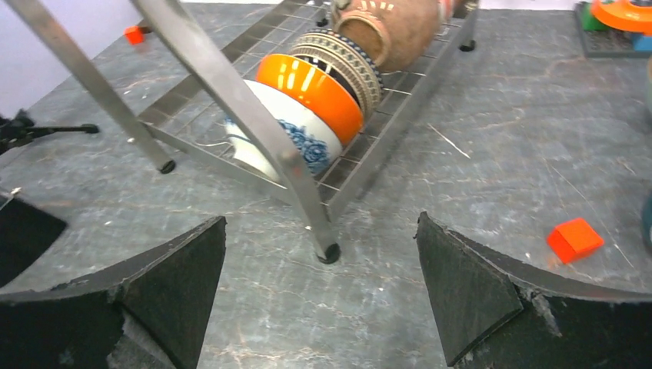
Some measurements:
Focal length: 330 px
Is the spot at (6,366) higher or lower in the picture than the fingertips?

lower

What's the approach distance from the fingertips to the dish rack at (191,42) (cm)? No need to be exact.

about 8 cm

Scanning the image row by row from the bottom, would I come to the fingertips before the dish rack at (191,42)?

yes

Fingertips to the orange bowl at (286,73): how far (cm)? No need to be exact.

about 17 cm

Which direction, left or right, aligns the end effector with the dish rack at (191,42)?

left

